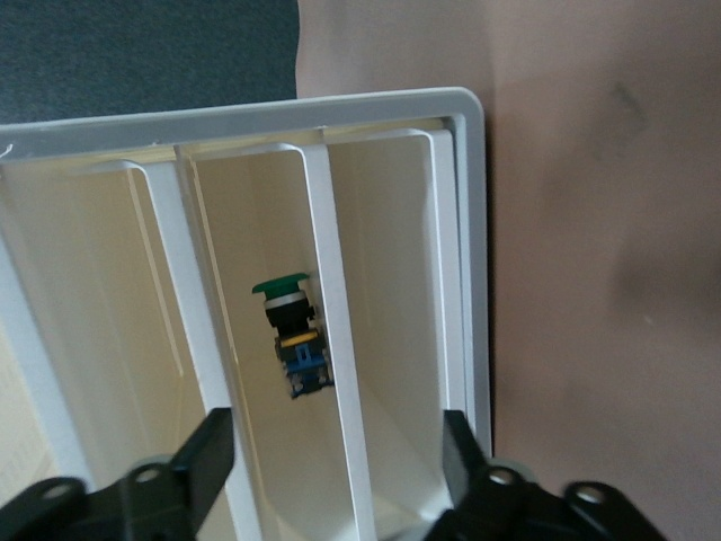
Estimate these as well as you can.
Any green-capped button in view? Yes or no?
yes
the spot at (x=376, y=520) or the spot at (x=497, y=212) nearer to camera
the spot at (x=497, y=212)
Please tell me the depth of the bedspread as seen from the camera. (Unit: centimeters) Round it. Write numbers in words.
can't see any bedspread
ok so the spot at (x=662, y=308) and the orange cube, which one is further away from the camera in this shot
can't see any orange cube
